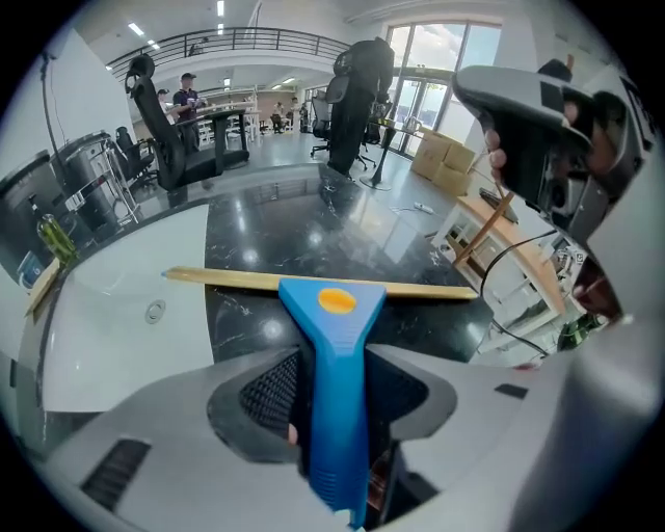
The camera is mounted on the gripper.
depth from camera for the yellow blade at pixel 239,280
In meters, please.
Its depth is about 0.128 metres.

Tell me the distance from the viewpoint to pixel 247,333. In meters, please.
It's 0.109 metres away.

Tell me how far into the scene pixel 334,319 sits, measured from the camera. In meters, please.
I'd estimate 0.102 metres.

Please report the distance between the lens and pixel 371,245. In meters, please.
I'd estimate 0.194 metres.

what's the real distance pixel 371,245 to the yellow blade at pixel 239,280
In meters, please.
Straight line: 0.153 metres.

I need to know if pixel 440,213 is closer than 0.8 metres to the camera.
Nope

